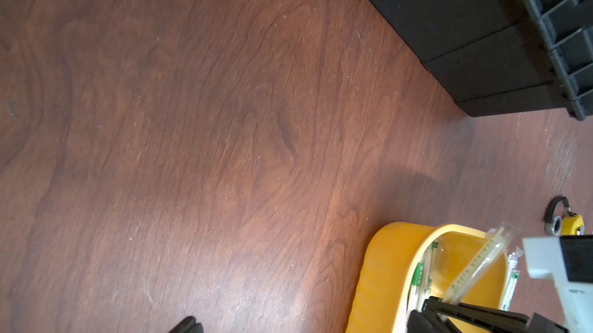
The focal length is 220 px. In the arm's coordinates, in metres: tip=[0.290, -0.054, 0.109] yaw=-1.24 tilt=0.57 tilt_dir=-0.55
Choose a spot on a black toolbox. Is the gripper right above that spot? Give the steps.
Black toolbox: pixel (514, 54)
Spot straight below the gripper: (256, 246)
Gap right in the picture ≈ 0.193 m
Gap up in the picture ≈ 0.145 m
Picture right, in the arm's axes = (cos(yaw), sin(yaw)) = (cos(-1.24), sin(-1.24)) = (0.325, -0.946)
Picture up, in the arm's axes = (-sin(yaw), cos(yaw)) = (0.946, 0.325)
Move = gap right · picture right + gap up · picture up = 0.193 · (0.325, -0.946) + 0.145 · (0.946, 0.325) = (0.200, -0.135) m
Goal = tip + move = (0.290, -0.054) + (0.200, -0.135) = (0.490, -0.189) m
Distance to move = √(0.200² + (-0.135)²) = 0.241 m
Lined up (within 0.02 m)? 0.241 ≥ 0.02, so no
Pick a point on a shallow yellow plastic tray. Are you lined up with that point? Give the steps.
Shallow yellow plastic tray: pixel (397, 244)
Spot straight below the gripper: (256, 246)
Gap right in the picture ≈ 0.126 m
Gap up in the picture ≈ -0.007 m
Picture right, in the arm's axes = (cos(yaw), sin(yaw)) = (cos(-1.24), sin(-1.24)) = (0.325, -0.946)
Picture up, in the arm's axes = (-sin(yaw), cos(yaw)) = (0.946, 0.325)
Move = gap right · picture right + gap up · picture up = 0.126 · (0.325, -0.946) + (-0.007) · (0.946, 0.325) = (0.034, -0.121) m
Goal = tip + move = (0.290, -0.054) + (0.034, -0.121) = (0.324, -0.175) m
Distance to move = √(0.034² + (-0.121)²) = 0.126 m
Lined up (within 0.02 m)? 0.126 ≥ 0.02, so no
